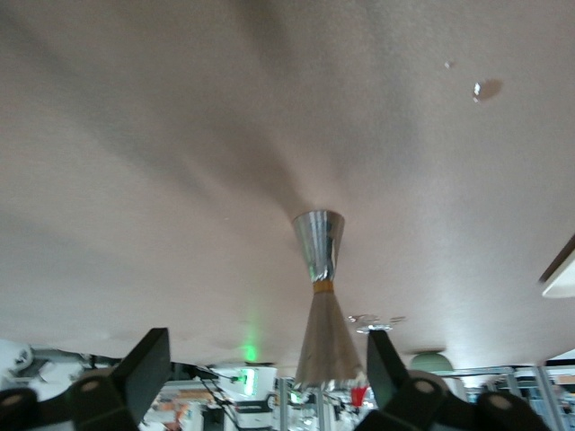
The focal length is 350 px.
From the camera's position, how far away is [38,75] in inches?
5.73

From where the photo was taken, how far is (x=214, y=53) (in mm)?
139

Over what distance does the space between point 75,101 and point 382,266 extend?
298mm

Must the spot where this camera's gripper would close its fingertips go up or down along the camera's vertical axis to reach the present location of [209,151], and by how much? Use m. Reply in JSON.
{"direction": "up", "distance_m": 0.100}

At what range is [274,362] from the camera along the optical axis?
1150 millimetres

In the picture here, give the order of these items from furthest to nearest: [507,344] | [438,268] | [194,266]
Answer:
[507,344], [438,268], [194,266]

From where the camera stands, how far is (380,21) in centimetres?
12.9

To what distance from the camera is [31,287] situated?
0.396 meters

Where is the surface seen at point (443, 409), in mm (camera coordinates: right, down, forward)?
(43, 54, 98)

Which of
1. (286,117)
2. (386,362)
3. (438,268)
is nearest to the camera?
(386,362)

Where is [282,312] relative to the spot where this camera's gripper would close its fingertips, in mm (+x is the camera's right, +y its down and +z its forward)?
(-1, 77, 360)

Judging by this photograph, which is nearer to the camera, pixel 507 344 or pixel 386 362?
pixel 386 362

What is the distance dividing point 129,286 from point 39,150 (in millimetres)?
249

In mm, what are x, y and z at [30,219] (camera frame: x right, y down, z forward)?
(-192, 0, 255)

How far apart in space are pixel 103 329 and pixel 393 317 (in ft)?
1.637

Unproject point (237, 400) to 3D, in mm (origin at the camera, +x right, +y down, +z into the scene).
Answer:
(-174, 595, 1140)

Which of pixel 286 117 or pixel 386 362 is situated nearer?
pixel 386 362

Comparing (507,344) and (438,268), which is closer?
(438,268)

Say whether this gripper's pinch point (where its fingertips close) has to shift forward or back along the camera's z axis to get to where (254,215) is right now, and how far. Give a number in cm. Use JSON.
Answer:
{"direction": "forward", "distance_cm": 9.3}

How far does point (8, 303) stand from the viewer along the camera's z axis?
0.450m

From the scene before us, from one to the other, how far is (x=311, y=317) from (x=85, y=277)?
26.8cm

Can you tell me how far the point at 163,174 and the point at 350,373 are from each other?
0.528 feet

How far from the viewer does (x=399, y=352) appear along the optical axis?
1.029m

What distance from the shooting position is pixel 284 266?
35.2 cm

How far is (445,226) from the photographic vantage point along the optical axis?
11.16 inches

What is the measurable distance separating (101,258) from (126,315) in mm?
236

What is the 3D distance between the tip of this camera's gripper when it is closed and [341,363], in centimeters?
5.8
